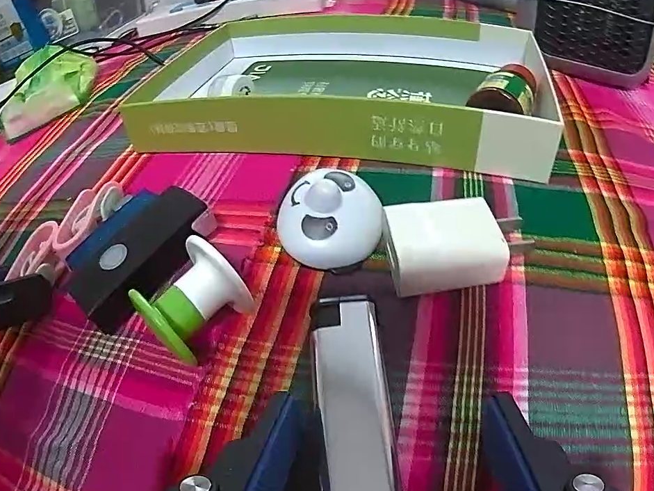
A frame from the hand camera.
[request] A robot reported the grey heater as the less distant object compared with the black block at (133, 256). Was that report accurate?
[reply] no
[request] Which way should a virtual pan shift the view, left or right, so that the grey heater drifts toward the edge?
[reply] left
[request] Sorting detections by x descending, would the grey heater come before or after an object sitting exactly at the image centre?
[reply] before
[request] From the camera's view, does putting your hand on the right side of the white charger and pushing move the white charger toward the black block at (133, 256)?
[reply] yes
[request] Of the statements the white face dome is nearer or the grey heater is nearer, regarding closeness to the lens, which one holds?
[reply] the white face dome is nearer
[request] Would turning the camera left swing it away from or toward the white charger?
[reply] away from
